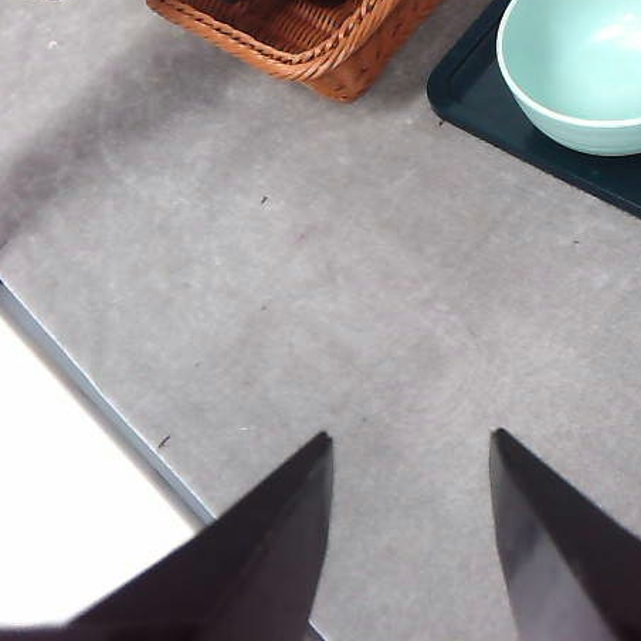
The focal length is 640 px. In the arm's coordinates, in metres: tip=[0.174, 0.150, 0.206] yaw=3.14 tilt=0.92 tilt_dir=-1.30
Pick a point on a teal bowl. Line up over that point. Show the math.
Teal bowl: at (621, 51)
Going straight down, the gripper lands at: (545, 564)
Offset right in the picture ≈ 0.071 m
Offset up in the picture ≈ 0.265 m
Picture right, in the arm's axes = (cos(yaw), sin(yaw)) = (cos(3.14), sin(3.14)) = (-1.000, 0.002)
Picture up, in the arm's axes = (-sin(yaw), cos(yaw)) = (-0.002, -1.000)
Move = offset right × picture right + offset up × picture up = 0.071 × (-1.000, 0.002) + 0.265 × (-0.002, -1.000) = (-0.072, -0.265) m
Target = tip + move = (0.174, 0.150) + (-0.072, -0.265) = (0.102, -0.115) m
Distance to move = √((-0.072)² + (-0.265)²) = 0.275 m
Lined up before moving (within 0.02 m)? 0.275 ≥ 0.02, so no
